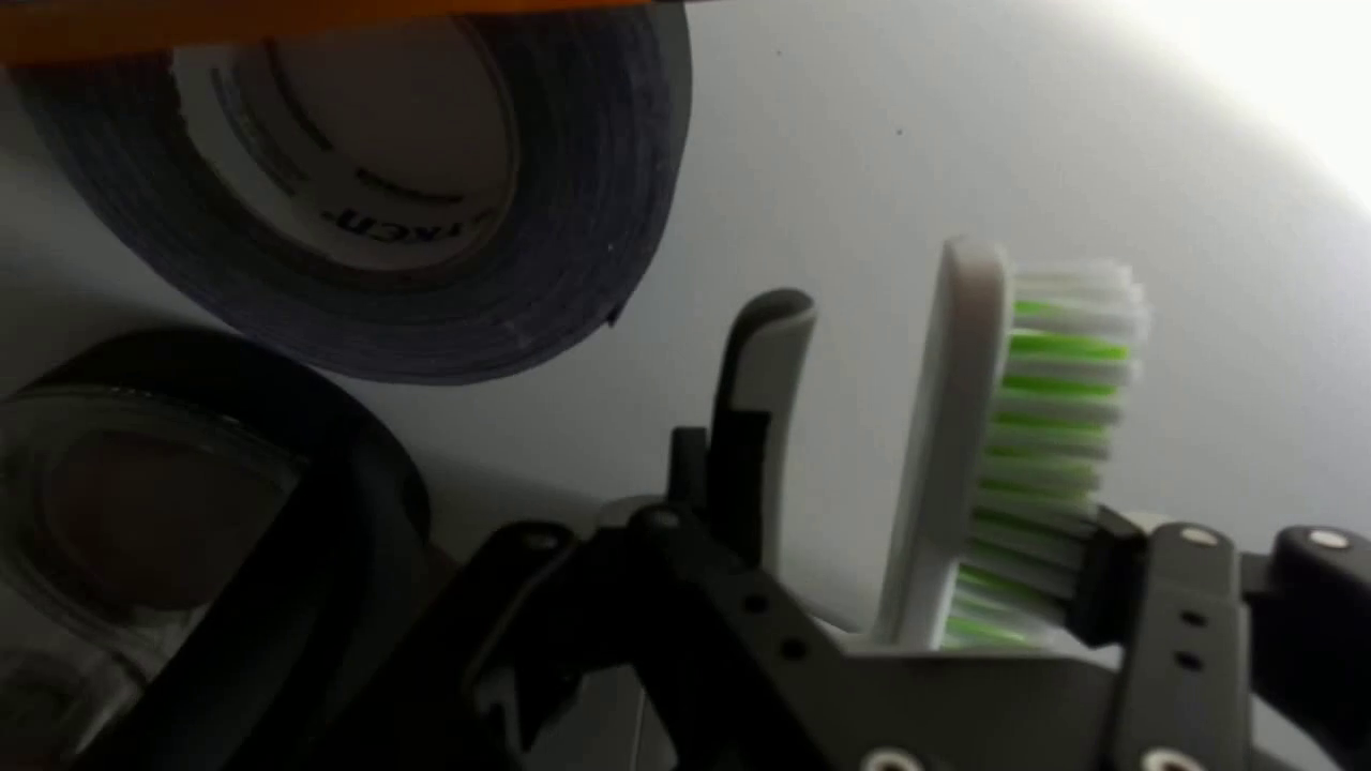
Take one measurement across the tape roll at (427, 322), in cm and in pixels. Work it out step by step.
True span: about 14.3 cm
Edge pixels: (118, 239), (677, 176)
Span in pixels = sqrt((677 - 118)^2 + (239 - 176)^2) = 563 px
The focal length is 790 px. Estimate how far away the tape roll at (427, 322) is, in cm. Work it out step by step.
Depth = focal length * true span / span in pixels = 790 * 14.3 / 563 = 20.1 cm
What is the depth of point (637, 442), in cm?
29.2
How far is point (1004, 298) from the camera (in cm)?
12.2
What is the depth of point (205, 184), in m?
0.191
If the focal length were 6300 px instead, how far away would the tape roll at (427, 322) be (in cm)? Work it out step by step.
Depth = focal length * true span / span in pixels = 6300 * 14.3 / 563 = 160.0 cm
